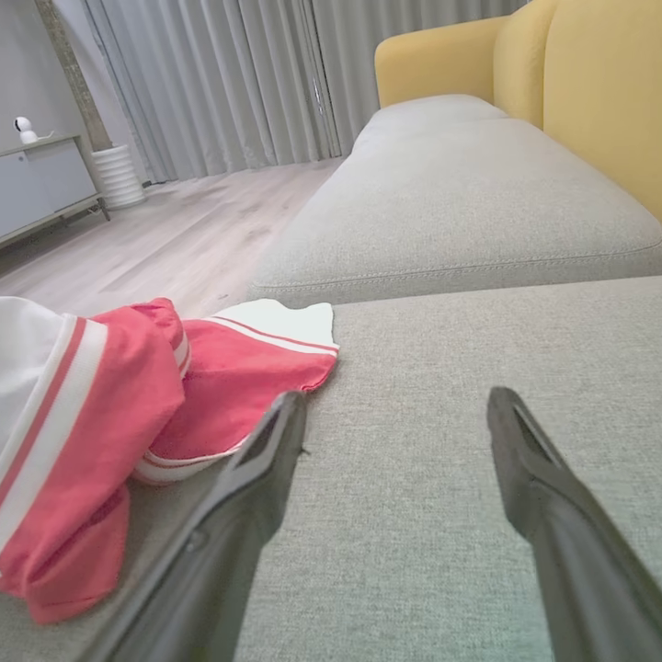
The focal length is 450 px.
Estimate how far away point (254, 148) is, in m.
3.434
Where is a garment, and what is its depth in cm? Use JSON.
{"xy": [29, 432], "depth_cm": 16.9}
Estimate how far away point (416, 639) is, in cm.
14.8
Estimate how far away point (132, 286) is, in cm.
164.3
